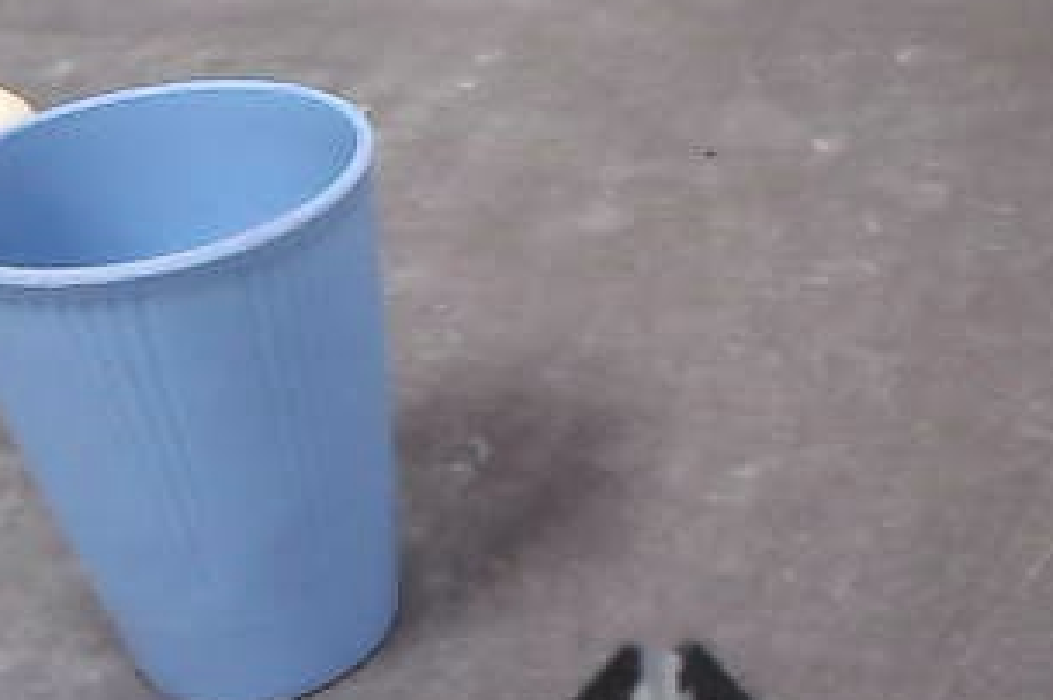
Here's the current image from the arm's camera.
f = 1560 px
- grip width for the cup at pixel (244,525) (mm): 70
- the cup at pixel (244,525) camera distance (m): 0.29
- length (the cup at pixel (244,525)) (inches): 5
